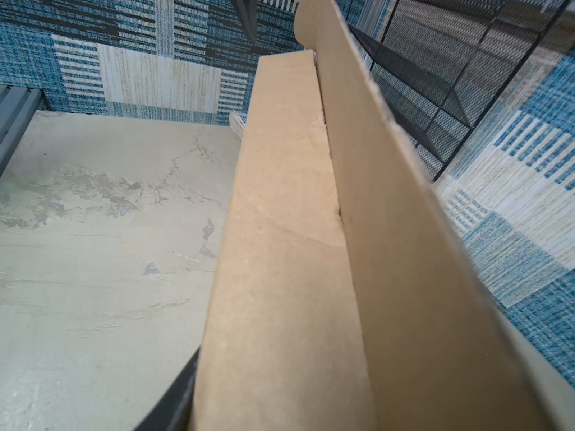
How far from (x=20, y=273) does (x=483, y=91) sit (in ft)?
2.272

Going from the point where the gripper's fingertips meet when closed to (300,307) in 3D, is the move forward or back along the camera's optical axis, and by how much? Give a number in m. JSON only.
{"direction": "back", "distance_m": 0.019}

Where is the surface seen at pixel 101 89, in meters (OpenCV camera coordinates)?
(-0.414, -0.263, 0.527)

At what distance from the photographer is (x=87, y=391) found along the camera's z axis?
8.14 inches

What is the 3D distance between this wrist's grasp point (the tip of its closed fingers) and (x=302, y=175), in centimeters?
7.0

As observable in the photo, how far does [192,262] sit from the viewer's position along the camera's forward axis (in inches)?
12.63

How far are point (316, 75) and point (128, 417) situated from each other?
0.299 meters

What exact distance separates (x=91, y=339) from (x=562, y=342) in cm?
65.5

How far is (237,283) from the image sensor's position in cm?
8.0

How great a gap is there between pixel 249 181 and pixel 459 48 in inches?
23.75

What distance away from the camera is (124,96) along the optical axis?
552mm

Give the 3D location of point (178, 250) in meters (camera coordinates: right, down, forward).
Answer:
(-0.147, 0.044, 0.326)

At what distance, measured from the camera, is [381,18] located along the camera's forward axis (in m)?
0.613

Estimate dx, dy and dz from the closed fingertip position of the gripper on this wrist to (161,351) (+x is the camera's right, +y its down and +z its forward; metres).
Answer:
(-0.123, 0.079, 0.147)

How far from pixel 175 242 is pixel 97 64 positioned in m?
0.445

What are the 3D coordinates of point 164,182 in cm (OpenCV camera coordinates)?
(-20.9, -5.2, 40.6)

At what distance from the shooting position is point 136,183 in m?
0.386

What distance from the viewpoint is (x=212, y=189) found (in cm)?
43.0

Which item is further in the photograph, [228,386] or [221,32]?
[221,32]

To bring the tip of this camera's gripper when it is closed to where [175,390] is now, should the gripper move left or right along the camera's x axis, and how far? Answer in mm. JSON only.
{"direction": "left", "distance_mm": 27}

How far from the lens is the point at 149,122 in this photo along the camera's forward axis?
521 millimetres

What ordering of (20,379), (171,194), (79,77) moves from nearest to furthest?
(20,379) < (171,194) < (79,77)

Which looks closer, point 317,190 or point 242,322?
point 242,322

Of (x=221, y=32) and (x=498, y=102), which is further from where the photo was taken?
(x=221, y=32)

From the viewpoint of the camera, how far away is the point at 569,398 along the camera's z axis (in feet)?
1.146

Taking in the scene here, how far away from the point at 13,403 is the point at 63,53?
22.41 inches

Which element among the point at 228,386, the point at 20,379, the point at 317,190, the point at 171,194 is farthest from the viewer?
the point at 171,194
